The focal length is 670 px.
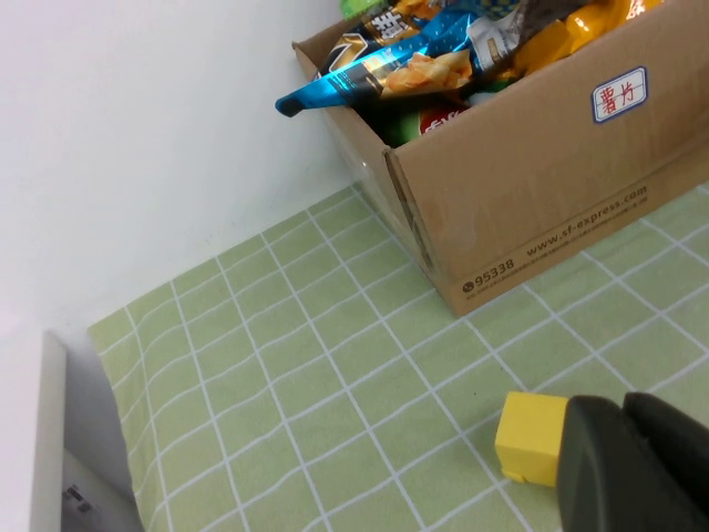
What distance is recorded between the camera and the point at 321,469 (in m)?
0.435

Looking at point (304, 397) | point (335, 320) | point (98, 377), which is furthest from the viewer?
point (98, 377)

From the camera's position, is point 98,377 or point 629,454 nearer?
point 629,454

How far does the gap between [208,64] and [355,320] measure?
234mm

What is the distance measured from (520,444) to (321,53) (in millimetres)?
333

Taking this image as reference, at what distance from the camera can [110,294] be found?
0.634 m

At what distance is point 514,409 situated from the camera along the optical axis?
0.373m

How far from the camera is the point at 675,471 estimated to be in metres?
0.091

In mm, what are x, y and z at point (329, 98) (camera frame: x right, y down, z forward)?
(-13, -111, 418)

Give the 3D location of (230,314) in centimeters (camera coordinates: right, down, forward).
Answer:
(-10.5, 3.3, 58.3)

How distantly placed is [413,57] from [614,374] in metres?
0.234

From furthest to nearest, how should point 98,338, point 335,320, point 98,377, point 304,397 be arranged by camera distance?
point 98,377 > point 98,338 > point 335,320 > point 304,397

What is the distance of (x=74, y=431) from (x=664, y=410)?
719mm

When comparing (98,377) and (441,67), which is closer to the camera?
(441,67)

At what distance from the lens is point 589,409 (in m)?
0.104

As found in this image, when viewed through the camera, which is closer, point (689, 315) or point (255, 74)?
point (689, 315)

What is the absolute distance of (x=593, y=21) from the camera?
0.416m

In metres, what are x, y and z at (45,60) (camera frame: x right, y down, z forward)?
(-0.221, -0.157, 0.489)

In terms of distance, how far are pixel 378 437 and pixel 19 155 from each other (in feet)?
1.151

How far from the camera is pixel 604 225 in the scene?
0.476m

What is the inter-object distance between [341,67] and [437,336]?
197mm

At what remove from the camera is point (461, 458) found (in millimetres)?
405

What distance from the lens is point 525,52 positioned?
424 millimetres
